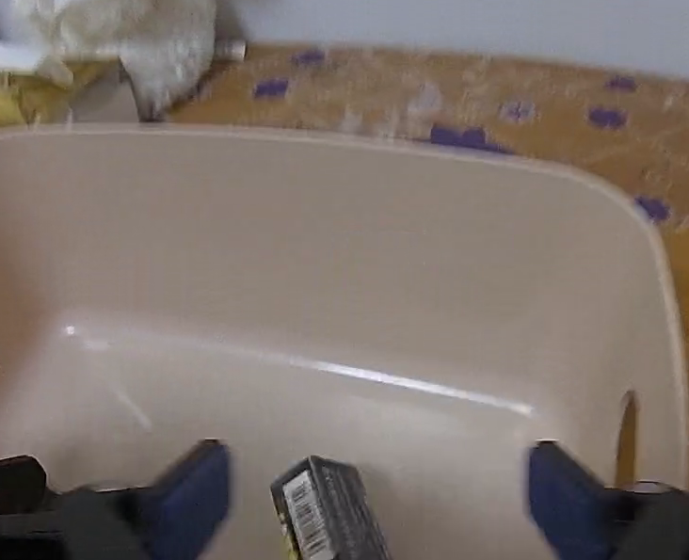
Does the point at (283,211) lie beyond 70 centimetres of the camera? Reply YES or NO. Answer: NO.
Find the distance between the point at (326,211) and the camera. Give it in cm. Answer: About 26.5 centimetres.
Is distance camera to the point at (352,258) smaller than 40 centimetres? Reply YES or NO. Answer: YES.
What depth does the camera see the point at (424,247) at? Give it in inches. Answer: About 10.3 inches from the camera.
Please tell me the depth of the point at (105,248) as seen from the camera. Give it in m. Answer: The depth is 0.311 metres.
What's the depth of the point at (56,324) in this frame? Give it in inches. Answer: Maybe 13.6 inches.
